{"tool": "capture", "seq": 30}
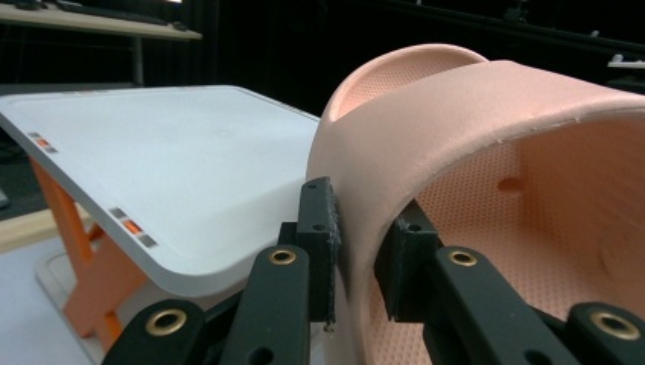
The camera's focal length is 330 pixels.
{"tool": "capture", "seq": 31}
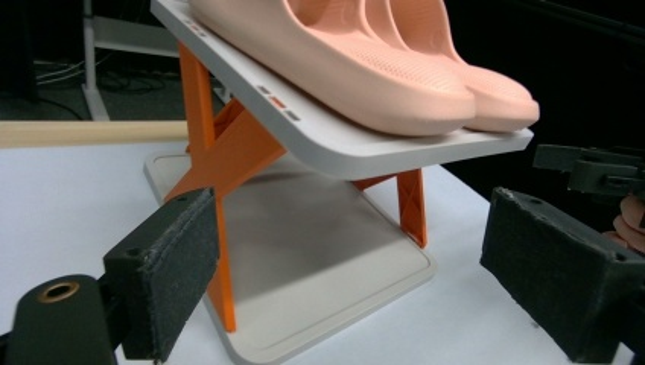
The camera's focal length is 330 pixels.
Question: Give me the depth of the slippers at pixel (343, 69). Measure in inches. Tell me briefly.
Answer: Close to 6.3in.

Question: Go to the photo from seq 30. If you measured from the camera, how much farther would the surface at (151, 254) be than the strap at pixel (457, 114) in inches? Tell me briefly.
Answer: That's about 2.2in.

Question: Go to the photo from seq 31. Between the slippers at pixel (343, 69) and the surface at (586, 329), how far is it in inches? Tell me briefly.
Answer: I get 5.3in.

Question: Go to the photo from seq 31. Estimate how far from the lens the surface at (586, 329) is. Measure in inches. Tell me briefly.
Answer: Maybe 2.6in.

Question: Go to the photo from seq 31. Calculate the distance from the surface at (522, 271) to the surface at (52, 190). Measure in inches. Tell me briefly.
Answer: roughly 14.0in

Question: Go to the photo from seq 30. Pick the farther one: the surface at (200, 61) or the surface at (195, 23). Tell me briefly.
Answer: I think the surface at (200, 61).

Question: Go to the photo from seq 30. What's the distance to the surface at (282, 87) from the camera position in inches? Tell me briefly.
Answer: The camera is 69.1in from the surface at (282, 87).

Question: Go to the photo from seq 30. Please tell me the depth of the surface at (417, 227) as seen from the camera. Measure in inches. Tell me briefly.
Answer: I'd say 3.0in.

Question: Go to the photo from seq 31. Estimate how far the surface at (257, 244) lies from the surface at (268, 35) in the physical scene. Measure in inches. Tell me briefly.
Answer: Somewhere around 7.3in.

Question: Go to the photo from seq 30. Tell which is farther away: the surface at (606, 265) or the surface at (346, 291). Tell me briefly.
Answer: Probably the surface at (606, 265).

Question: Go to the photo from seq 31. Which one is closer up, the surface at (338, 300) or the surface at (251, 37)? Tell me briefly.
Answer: The surface at (251, 37), it seems.

